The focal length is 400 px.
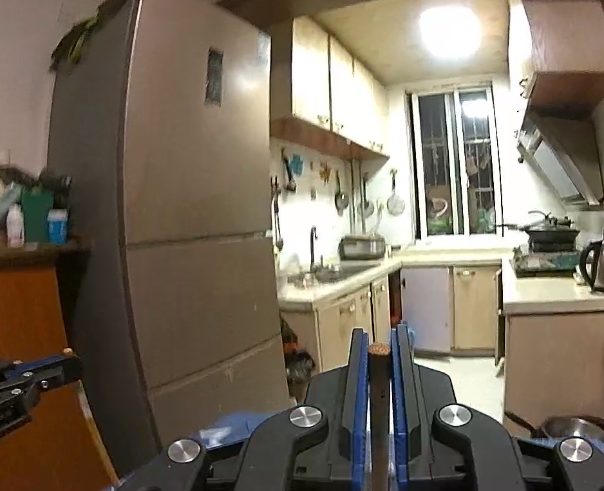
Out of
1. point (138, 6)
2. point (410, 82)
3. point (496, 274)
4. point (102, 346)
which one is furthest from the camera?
point (410, 82)

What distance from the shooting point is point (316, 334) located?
1.726 metres

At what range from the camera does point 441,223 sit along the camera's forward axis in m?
3.353

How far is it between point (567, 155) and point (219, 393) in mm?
1889

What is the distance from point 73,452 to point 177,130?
0.929 m

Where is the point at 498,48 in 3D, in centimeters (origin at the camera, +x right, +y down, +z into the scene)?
(136.5, -144.1, 235.8)

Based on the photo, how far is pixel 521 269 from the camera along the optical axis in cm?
178.6

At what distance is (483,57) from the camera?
8.407 ft

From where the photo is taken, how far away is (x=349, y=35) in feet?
7.691

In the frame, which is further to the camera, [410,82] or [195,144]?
[410,82]

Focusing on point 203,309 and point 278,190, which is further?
point 278,190

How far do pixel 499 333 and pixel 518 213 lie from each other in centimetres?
110.5

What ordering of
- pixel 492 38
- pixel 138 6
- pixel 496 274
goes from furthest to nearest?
pixel 496 274, pixel 492 38, pixel 138 6

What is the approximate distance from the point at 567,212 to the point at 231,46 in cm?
234.2

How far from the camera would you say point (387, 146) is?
3.279m

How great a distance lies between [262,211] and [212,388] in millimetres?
570

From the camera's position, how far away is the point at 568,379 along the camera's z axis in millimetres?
1216

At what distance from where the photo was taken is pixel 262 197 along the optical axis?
1.278m

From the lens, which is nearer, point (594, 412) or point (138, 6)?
point (138, 6)

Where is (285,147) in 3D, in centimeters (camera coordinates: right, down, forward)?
(-12.0, -64.6, 260.2)

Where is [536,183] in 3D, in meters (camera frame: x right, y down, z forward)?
(1.876, -0.505, 2.781)

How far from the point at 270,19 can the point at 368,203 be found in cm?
207.5

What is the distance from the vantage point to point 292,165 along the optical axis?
2662mm
